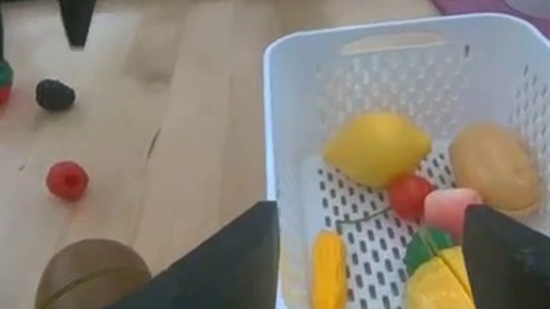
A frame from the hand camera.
Question: Say the tan potato is blown rightward. Does it drift toward the edge or the middle of the image? Return JSON.
Answer: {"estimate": "the edge"}

Question: Should the camera pan left to bring the lemon to the centre of the shot? Return JSON.
Answer: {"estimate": "no"}

Question: A crop window starts centred on the image; to move it farther from the lemon, should it slide left or right? Return JSON.
Answer: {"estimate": "left"}

Question: In a left-to-right scan of the image, is the tan potato met after or before the midpoint? Return JSON.
Answer: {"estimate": "after"}

